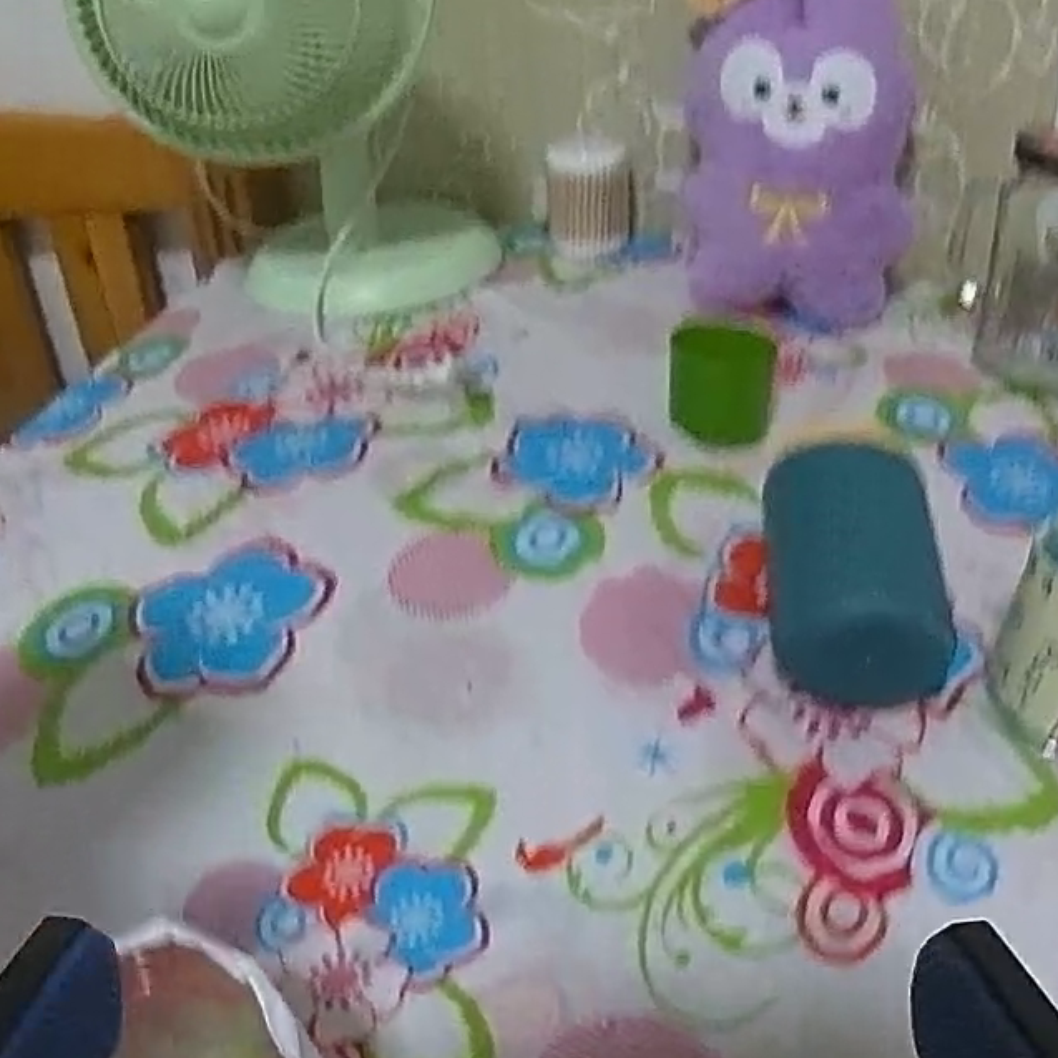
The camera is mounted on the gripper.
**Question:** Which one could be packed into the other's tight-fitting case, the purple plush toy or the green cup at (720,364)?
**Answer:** the green cup

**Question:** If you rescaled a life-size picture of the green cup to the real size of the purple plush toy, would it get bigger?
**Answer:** yes

